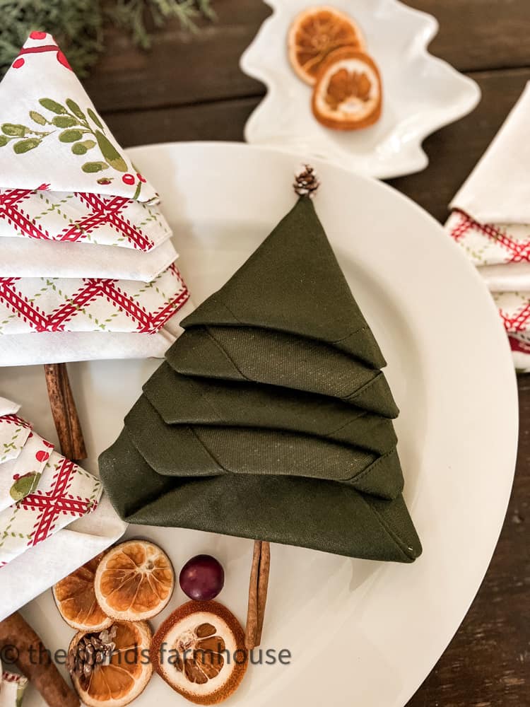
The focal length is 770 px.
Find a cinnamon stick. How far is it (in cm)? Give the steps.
Pixel: (257, 594)
Edge pixels: (251, 649), (263, 541)
Span in pixels = √((263 - 251)² + (649 - 541)²) = 109 px
True span ≈ 6.4 cm
Distance from the camera = focal length · true span / span in pixels = 770 · 6.4 / 109 = 45.2 cm
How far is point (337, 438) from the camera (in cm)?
42.3
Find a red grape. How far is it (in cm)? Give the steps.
Pixel: (202, 577)
Edge pixels: (190, 598), (214, 557)
Span in pixels = √((214 - 190)² + (598 - 557)²) = 48 px
True span ≈ 2.9 cm
Distance from the camera = focal length · true span / span in pixels = 770 · 2.9 / 48 = 46.5 cm
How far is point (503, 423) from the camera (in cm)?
46.6
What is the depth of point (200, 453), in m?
0.426
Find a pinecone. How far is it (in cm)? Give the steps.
Pixel: (91, 654)
Edge pixels: (73, 674), (114, 625)
Span in pixels = √((114 - 73)² + (674 - 625)²) = 64 px
True span ≈ 3.9 cm
Distance from the camera = focal length · true span / span in pixels = 770 · 3.9 / 64 = 46.9 cm
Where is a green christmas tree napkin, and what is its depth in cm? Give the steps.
Pixel: (272, 413)
Edge pixels: (258, 537), (309, 170)
Span in pixels = √((309 - 258)² + (537 - 170)²) = 371 px
True span ≈ 21.0 cm
Distance from the camera = focal length · true span / span in pixels = 770 · 21.0 / 371 = 43.6 cm
